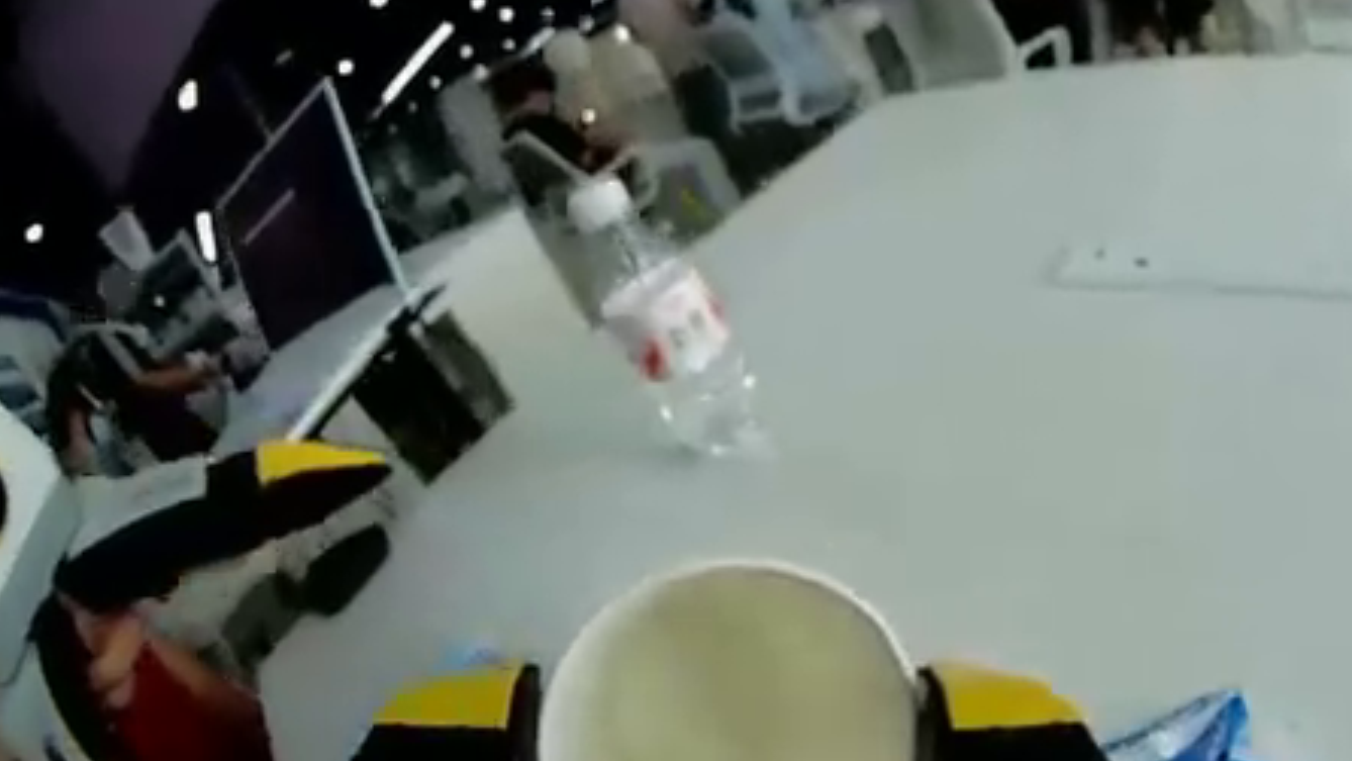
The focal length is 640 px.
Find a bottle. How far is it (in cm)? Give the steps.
Pixel: (656, 298)
Edges: (619, 344), (707, 290)
Size in the image = √((707 - 619)² + (344 - 290)²) = 103 px
Actual size ≈ 5.7 cm
Depth = focal length · actual size / size in the image = 640 · 5.7 / 103 = 35.4 cm
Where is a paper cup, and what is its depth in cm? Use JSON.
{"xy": [729, 707], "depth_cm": 10.3}
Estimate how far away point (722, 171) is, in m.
2.90
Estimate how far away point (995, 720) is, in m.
0.08
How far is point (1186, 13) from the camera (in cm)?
154.4
